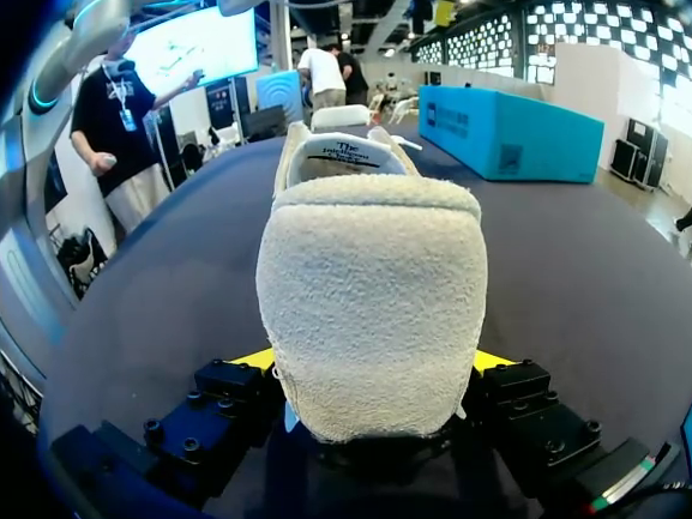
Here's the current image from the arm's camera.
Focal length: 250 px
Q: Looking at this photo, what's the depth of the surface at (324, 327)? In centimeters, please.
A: Around 6.3 centimeters
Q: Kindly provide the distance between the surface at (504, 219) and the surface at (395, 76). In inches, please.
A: Around 274.6 inches
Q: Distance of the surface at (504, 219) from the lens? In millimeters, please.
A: Around 240 millimeters
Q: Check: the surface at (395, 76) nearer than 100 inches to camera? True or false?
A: False
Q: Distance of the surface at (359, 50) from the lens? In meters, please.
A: Around 5.120 meters
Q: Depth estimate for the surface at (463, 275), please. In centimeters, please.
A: Around 5.8 centimeters
